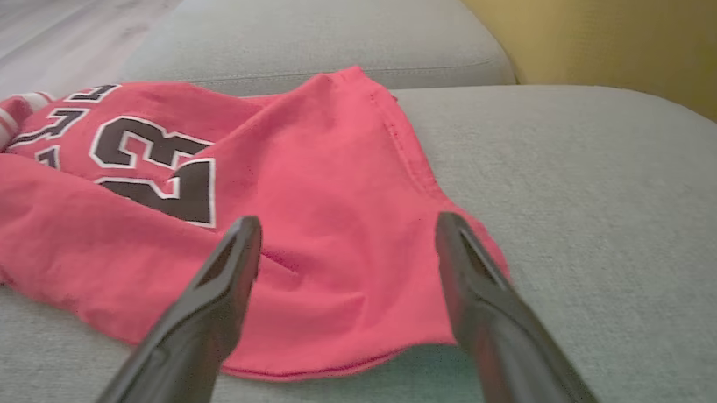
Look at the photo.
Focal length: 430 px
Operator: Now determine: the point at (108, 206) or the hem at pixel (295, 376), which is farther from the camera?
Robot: the point at (108, 206)
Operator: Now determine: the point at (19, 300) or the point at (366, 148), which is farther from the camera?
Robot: the point at (366, 148)
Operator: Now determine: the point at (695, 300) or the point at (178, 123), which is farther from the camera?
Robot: the point at (178, 123)
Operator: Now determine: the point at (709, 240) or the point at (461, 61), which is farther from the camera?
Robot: the point at (461, 61)
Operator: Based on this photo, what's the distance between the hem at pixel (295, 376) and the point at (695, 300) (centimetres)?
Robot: 19 centimeters
